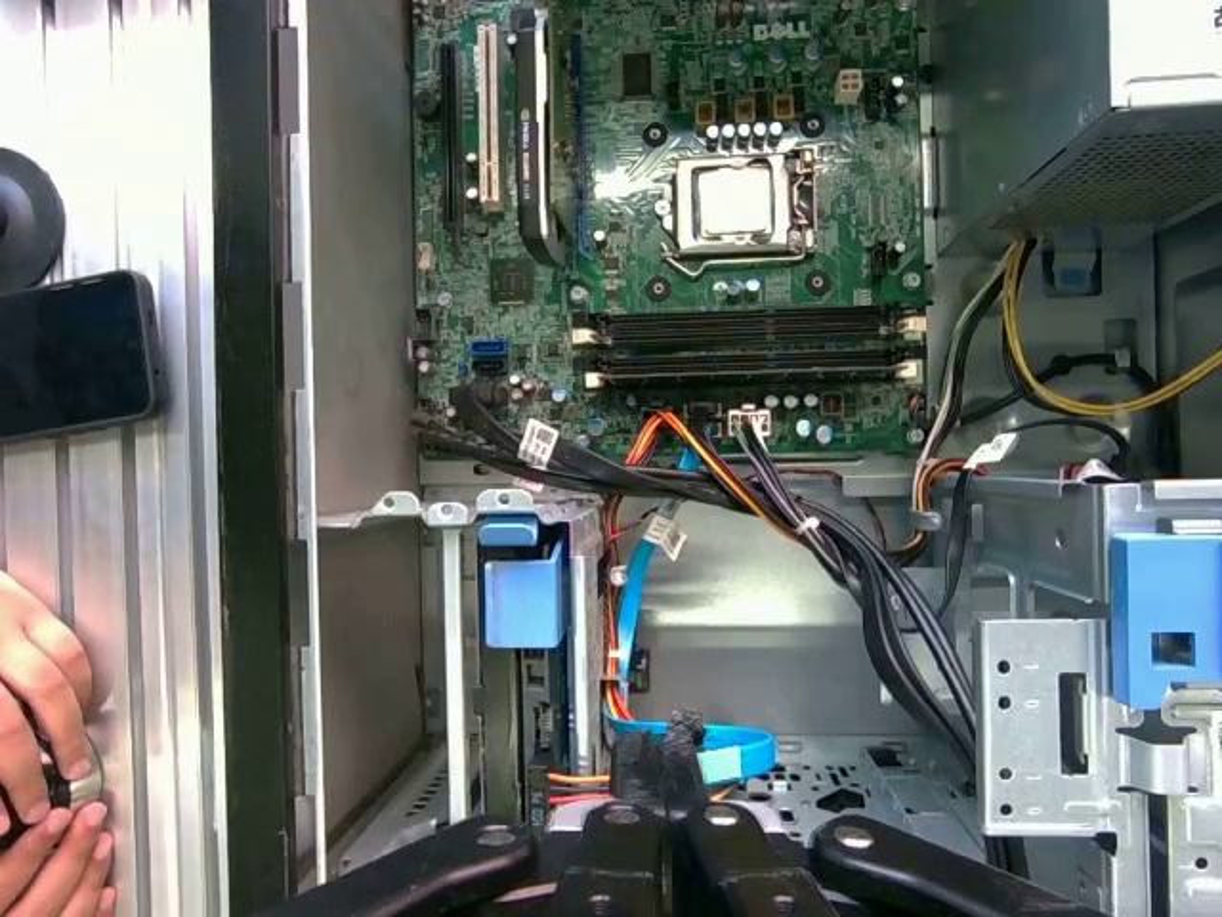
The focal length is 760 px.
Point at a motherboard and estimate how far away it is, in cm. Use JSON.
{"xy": [669, 190], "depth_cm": 36.4}
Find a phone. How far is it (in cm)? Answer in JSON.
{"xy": [79, 339], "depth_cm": 39.9}
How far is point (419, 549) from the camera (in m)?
0.388
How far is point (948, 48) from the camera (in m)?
0.340
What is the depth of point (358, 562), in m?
0.310
